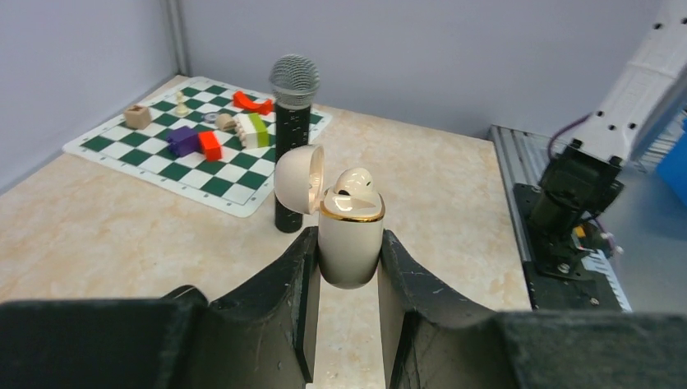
(1) is the point at (x=403, y=155) nearer to camera compared to the point at (x=37, y=292)
Solution: no
(2) How far away does the point at (x=361, y=90) sit from the point where this was shot in cm? Round it.
Solution: 79
(3) The point at (x=647, y=190) — depth in cm? Round it.
Solution: 67
(4) Estimate the real-world distance between the point at (x=403, y=155) and the point at (x=298, y=278). Use cm. Round it.
Solution: 59
(5) From the viewpoint of this shot, is the point at (x=198, y=195) under 30 cm away?
Solution: no
(6) What's the depth to the point at (x=298, y=278) in cm? Round it.
Solution: 9
(7) What's the camera depth reading for the point at (x=461, y=238) in cm? Round it.
Solution: 52
